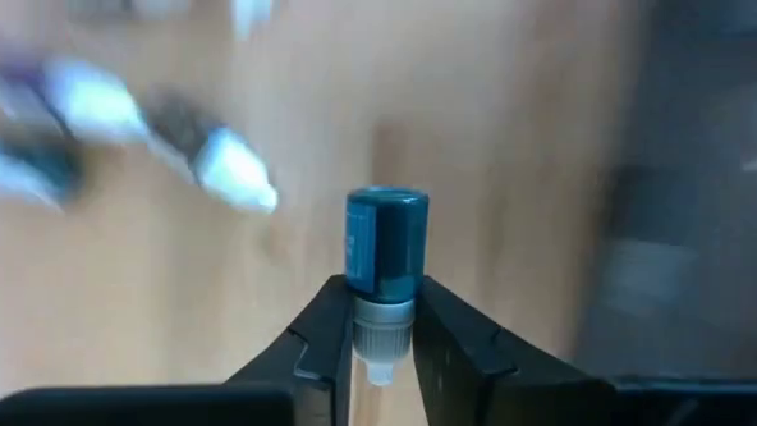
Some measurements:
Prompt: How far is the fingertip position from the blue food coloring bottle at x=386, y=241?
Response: 3.0 centimetres

